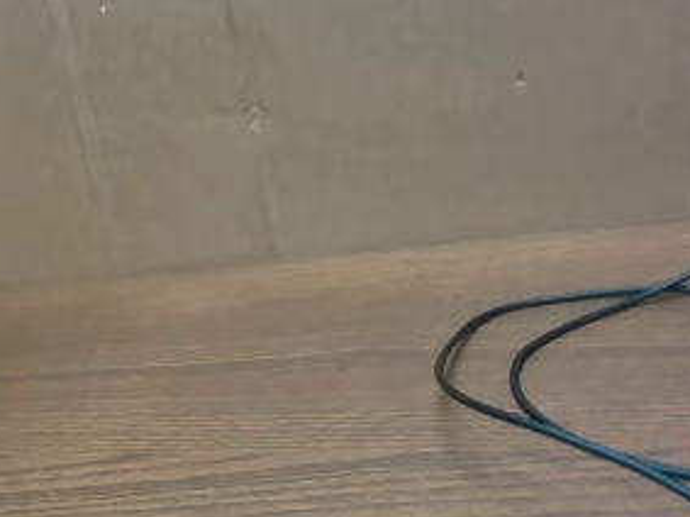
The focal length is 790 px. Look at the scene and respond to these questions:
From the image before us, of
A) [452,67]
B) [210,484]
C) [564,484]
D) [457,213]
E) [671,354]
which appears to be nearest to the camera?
[564,484]

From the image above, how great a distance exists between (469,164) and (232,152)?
0.586ft

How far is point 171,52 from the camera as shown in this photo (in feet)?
1.964

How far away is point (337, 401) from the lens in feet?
1.496

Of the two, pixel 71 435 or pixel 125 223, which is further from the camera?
pixel 125 223

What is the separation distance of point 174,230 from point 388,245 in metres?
0.177

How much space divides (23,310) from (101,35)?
238 mm

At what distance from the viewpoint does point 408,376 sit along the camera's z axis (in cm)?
46.8

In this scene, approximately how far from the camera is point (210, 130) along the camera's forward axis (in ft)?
2.036

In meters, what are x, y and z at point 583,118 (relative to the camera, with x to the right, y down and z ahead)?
(0.160, -0.096, 0.592)

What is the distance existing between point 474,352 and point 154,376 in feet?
0.659

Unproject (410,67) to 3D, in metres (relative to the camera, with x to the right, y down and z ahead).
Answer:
(0.043, -0.135, 0.588)

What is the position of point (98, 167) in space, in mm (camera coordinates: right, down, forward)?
(-206, -77, 641)

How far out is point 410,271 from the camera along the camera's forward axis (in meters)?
0.593

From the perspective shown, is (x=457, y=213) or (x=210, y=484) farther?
(x=457, y=213)

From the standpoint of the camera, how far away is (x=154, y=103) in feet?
2.019

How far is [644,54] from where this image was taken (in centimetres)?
57.2

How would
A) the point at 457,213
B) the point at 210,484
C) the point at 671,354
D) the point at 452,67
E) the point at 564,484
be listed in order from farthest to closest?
the point at 457,213
the point at 452,67
the point at 671,354
the point at 210,484
the point at 564,484

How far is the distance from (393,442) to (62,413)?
0.215m

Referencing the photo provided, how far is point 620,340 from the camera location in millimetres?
475

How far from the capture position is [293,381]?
0.481 metres

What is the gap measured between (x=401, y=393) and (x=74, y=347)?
0.258 meters

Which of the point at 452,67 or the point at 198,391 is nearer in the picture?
the point at 198,391
